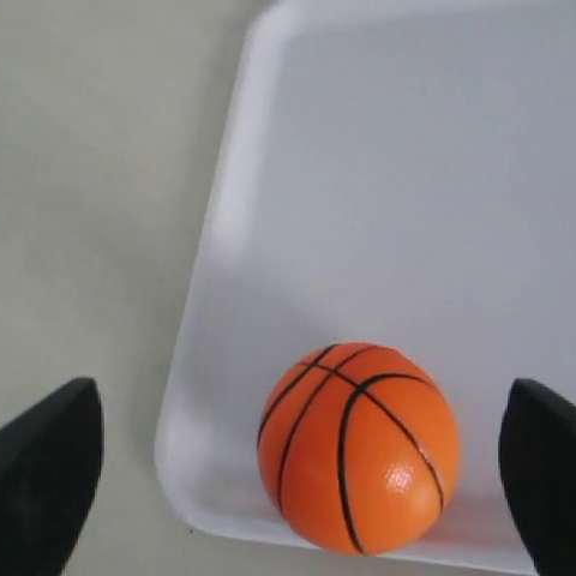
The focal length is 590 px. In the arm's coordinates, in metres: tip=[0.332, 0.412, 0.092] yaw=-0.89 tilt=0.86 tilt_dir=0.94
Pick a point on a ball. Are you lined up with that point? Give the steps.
Ball: at (358, 448)
Where the gripper would land if lowered vertically: (337, 447)
Offset right in the image ≈ 0.005 m
Offset up in the image ≈ 0.000 m
Image right, in the arm's axes = (cos(yaw), sin(yaw)) = (cos(-0.89), sin(-0.89)) = (0.629, -0.777)
Image up, in the arm's axes = (-sin(yaw), cos(yaw)) = (0.777, 0.629)
Move = offset right × image right + offset up × image up = 0.005 × (0.629, -0.777) + 0.000 × (0.777, 0.629) = (0.003, -0.004) m
Target = tip + move = (0.332, 0.412) + (0.003, -0.004) = (0.335, 0.408) m
Distance to move = √(0.003² + (-0.004)²) = 0.005 m
Lined up (within 0.02 m)? 0.005 < 0.02, so yes
